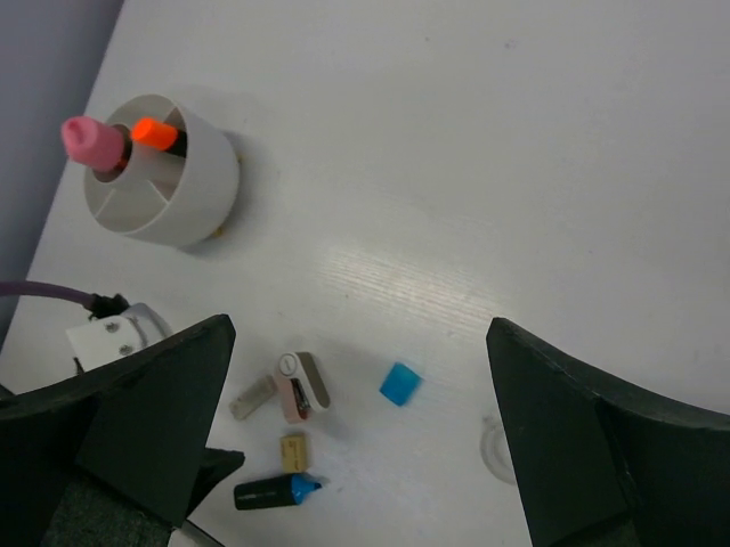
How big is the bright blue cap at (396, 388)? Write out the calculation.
Physical size ~ 3.2 cm
Opposite edges: (389, 399), (410, 370)
Apparent size = sqrt((410 - 389)**2 + (399 - 370)**2) = 36 px
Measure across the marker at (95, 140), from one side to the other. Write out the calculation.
Physical size ~ 4.0 cm
Opposite edges: (85, 164), (103, 124)
Apparent size = sqrt((103 - 85)**2 + (164 - 124)**2) = 44 px
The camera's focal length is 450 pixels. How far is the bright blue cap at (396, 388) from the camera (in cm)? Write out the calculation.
Depth = focal length * physical size / apparent size = 450 * 3.2 / 36 = 40.0 cm
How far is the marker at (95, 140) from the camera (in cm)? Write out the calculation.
Depth = focal length * physical size / apparent size = 450 * 4.0 / 44 = 40.9 cm
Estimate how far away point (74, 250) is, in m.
0.605
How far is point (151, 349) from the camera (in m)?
0.112
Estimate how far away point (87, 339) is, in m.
0.243
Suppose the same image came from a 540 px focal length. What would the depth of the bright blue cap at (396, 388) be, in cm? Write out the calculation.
Depth = focal length * physical size / apparent size = 540 * 3.2 / 36 = 48.0 cm
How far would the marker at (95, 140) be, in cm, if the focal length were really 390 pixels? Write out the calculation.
Depth = focal length * physical size / apparent size = 390 * 4.0 / 44 = 35.5 cm
